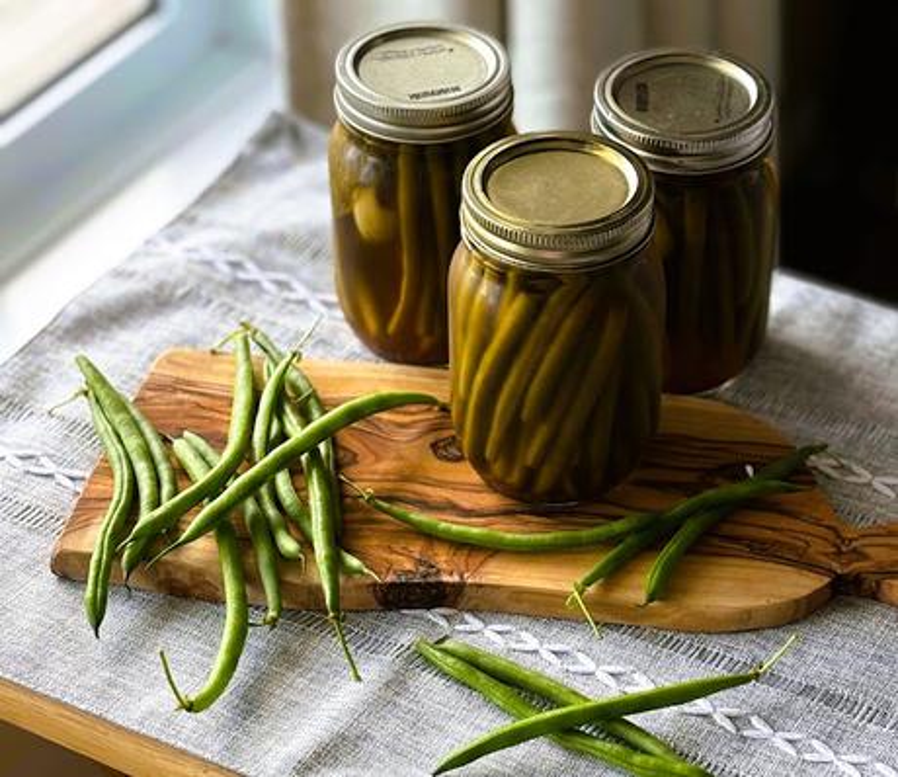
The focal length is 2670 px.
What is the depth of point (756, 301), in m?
1.05
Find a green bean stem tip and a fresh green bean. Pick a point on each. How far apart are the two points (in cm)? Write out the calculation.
Green bean stem tip: at (172, 684), depth ≈ 93.3 cm
Fresh green bean: at (567, 535), depth ≈ 99.7 cm
Gap in the image plane ≈ 14.9 cm
Depth gap = 99.7 - 93.3 = 6.4 cm
Total distance = √(gap in the image plane² + depth gap²) = √(14.9² + 6.4²) = 16.2 cm
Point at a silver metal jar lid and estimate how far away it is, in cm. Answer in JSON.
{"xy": [555, 202], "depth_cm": 95.7}
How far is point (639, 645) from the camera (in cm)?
98.2
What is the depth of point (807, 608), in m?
0.99
